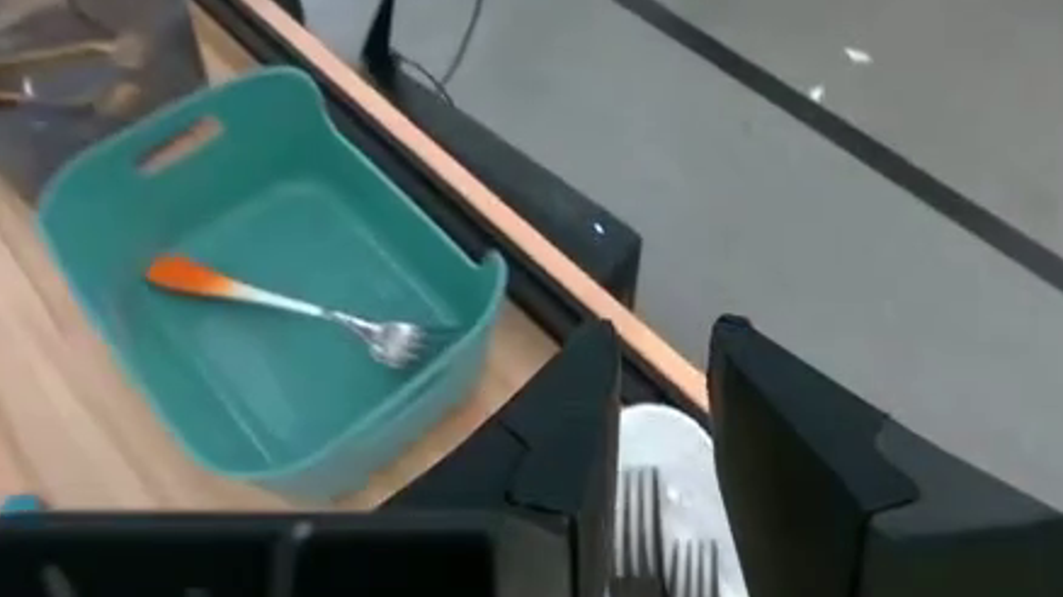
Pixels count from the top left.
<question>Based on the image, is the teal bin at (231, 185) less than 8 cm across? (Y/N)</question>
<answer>N</answer>
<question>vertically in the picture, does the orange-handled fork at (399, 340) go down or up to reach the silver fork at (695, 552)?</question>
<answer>Down</answer>
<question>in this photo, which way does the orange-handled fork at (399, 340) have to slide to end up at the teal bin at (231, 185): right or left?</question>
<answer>Left</answer>
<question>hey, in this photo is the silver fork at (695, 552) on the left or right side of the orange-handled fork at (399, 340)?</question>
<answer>Right</answer>
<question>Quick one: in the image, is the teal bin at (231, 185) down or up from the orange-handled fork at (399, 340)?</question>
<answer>Up</answer>
